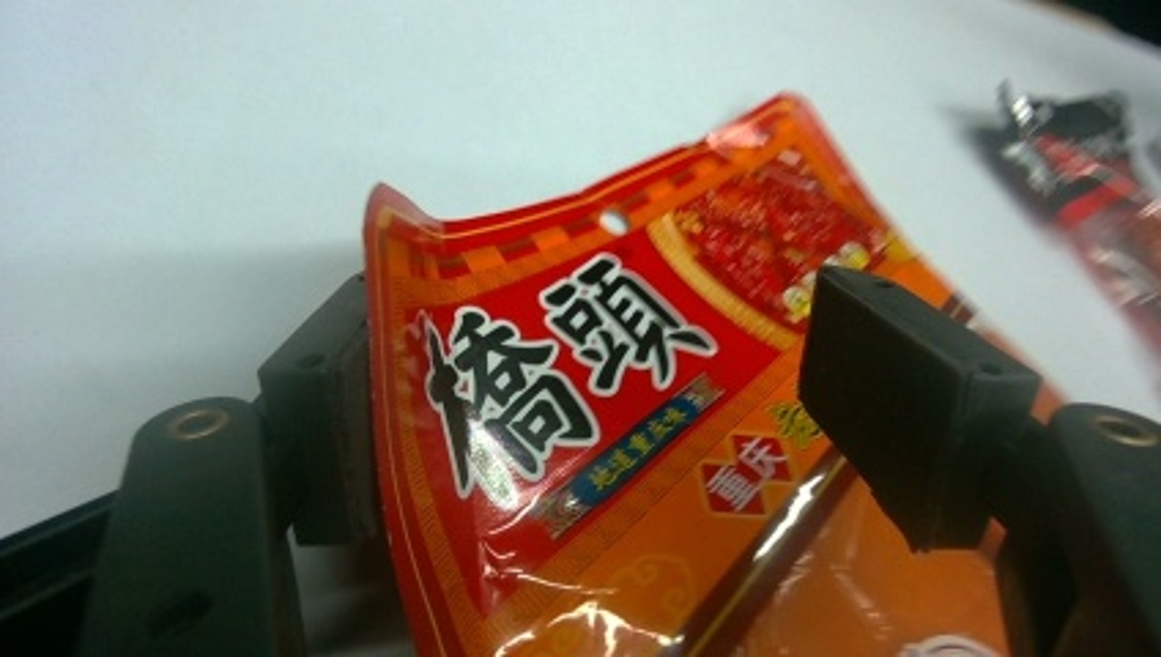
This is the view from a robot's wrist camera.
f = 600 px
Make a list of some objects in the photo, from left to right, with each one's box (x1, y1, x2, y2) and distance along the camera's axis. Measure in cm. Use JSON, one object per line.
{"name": "red plastic wrapper", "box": [364, 96, 997, 654], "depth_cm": 11.0}
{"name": "red plastic wrapper", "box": [999, 85, 1161, 348], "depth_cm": 24.8}

